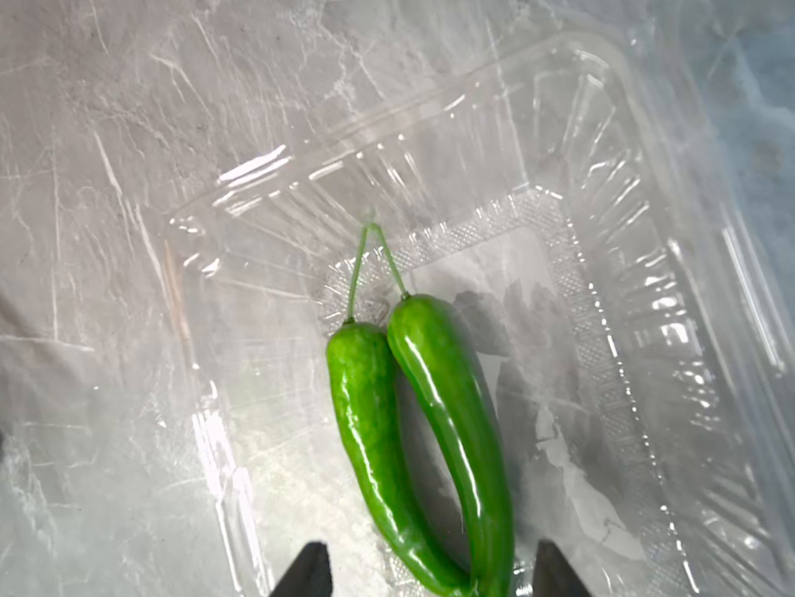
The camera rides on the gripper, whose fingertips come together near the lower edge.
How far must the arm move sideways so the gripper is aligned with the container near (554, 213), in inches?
1.7 inches right

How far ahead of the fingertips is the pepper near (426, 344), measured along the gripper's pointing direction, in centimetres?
6.4 centimetres

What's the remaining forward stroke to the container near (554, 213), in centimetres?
9.6 centimetres

